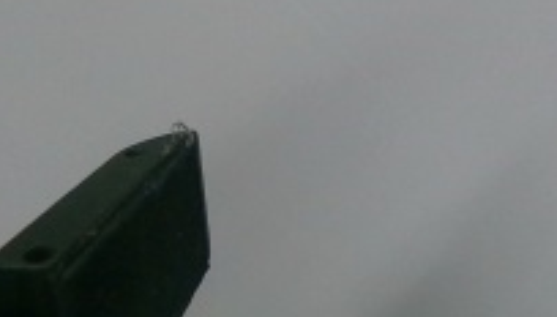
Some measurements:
Input: So how far away from us is the spot at x=75, y=77 in this picture (cm)?
Output: 22.8 cm
Input: So how far away from us is the spot at x=266, y=310 in this picture (cm)?
Output: 16.3 cm
Input: So how far away from us is the spot at x=55, y=301 in this picture (cm)?
Output: 6.9 cm
